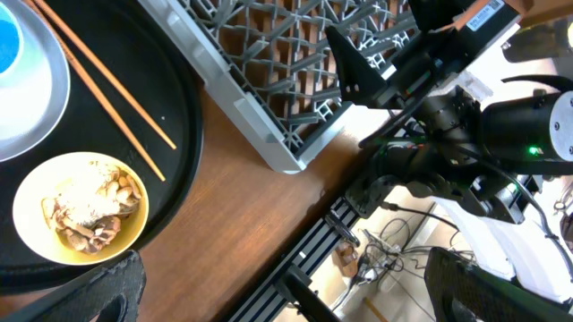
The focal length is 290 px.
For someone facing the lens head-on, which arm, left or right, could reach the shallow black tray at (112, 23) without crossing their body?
right

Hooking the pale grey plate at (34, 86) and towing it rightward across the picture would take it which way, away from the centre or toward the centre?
toward the centre

